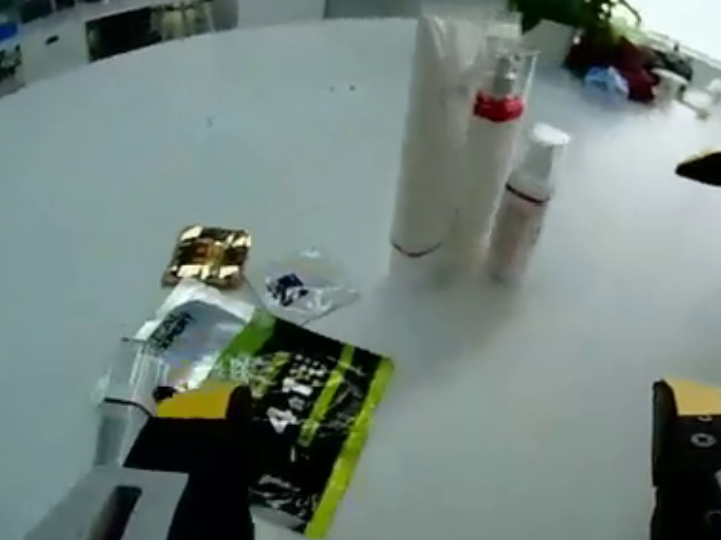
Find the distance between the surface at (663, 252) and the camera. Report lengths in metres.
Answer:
0.322 m
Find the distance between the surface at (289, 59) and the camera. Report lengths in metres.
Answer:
0.684 m
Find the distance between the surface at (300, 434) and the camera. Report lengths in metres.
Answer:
0.200 m
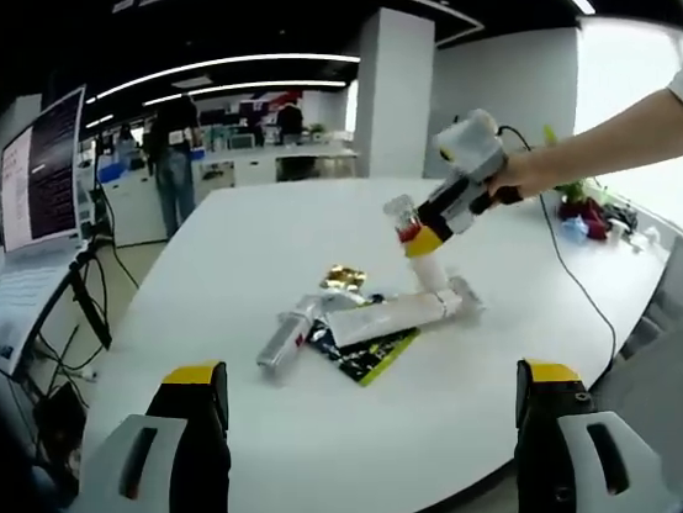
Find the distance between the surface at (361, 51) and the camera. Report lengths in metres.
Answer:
2.414 m
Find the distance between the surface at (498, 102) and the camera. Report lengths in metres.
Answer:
2.108 m
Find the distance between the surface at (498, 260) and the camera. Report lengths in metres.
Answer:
0.501 m
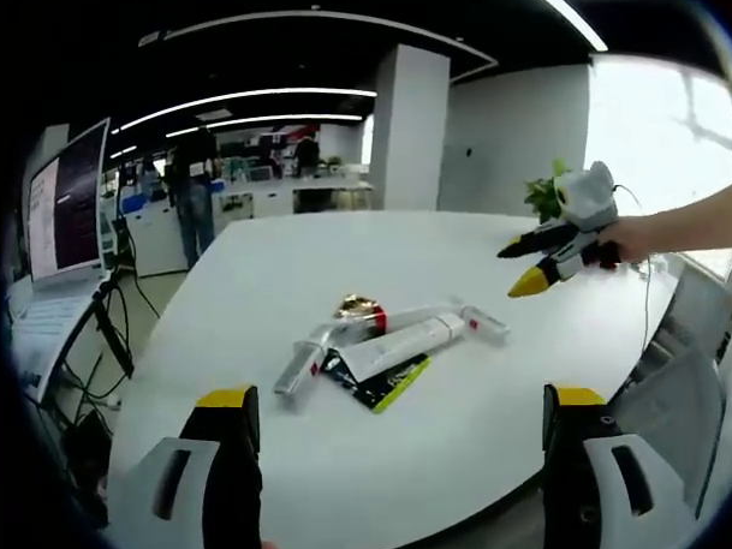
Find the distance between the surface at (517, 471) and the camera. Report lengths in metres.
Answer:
0.160 m
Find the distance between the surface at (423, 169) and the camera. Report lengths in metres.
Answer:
2.765 m
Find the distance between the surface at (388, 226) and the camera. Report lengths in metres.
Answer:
0.952 m
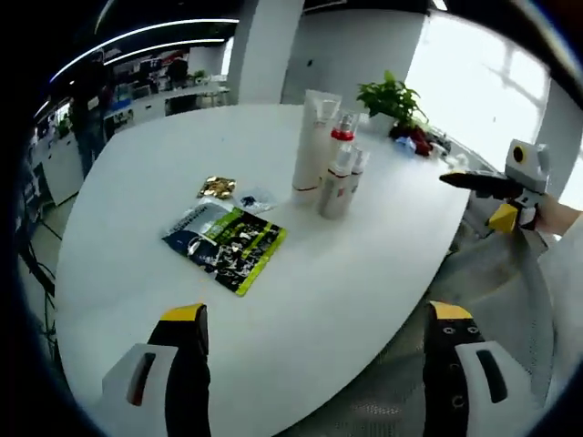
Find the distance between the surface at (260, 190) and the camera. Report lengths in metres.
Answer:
0.336 m
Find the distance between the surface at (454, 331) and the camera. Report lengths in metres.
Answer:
0.062 m
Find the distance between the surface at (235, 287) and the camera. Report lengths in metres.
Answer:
0.197 m
